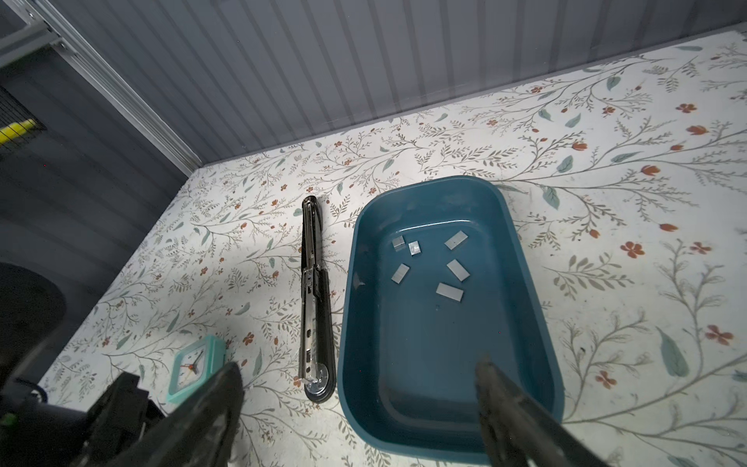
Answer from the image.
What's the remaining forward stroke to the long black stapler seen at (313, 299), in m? 0.192m.
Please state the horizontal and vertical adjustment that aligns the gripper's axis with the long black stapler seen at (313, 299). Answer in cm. Left: 5.4cm, down: 13.4cm.
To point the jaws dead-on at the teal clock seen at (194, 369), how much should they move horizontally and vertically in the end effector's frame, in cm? Left: 20.9cm, down: 21.6cm.
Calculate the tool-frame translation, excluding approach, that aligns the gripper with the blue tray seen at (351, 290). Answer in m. Left: 0.006m, down: 0.090m.
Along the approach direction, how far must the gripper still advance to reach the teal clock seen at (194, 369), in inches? 6.5in.
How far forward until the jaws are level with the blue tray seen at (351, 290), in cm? 15.4cm.
